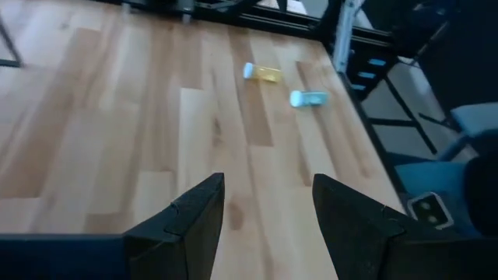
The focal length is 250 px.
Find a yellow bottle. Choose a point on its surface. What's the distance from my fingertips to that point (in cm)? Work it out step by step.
Where the fingertips would meet: at (274, 186), depth: about 11.0 cm
Yellow bottle: at (254, 72), depth: about 42.9 cm
Ahead = object depth - fingertip depth = 42.9 - 11.0 = 31.9 cm
Right of the fingertips: about -0.3 cm
Down from the fingertips: about -13.7 cm
Total distance = sqrt(ahead^2 + right^2 + down^2) = sqrt(31.9^2 + (-0.3)^2 + (-13.7)^2) = 34.7 cm
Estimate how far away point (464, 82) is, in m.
2.125
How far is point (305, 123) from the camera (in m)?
0.407
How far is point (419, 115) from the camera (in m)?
2.061
